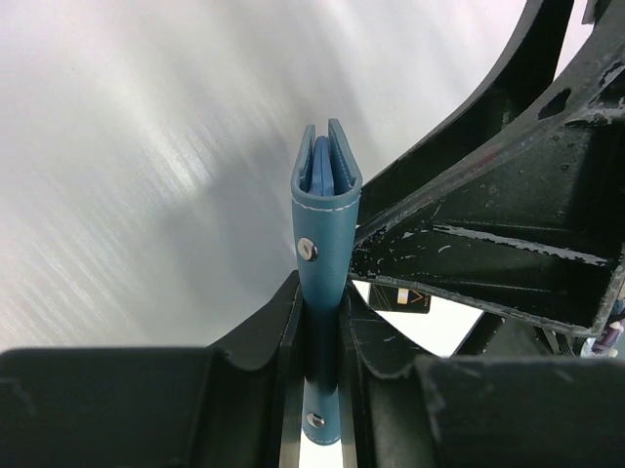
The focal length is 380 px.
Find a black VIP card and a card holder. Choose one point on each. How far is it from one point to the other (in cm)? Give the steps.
Black VIP card: at (385, 297), depth ~ 23.5 cm
Card holder: at (326, 182), depth ~ 11.2 cm
Offset across the image ~ 6.7 cm
Depth offset = 23.5 - 11.2 = 12.3 cm
Total distance = sqrt(offset across the image**2 + depth offset**2) = sqrt(6.7**2 + 12.3**2) = 14.0 cm
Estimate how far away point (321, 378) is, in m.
0.126
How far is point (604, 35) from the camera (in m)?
0.092
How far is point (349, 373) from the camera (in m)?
0.075
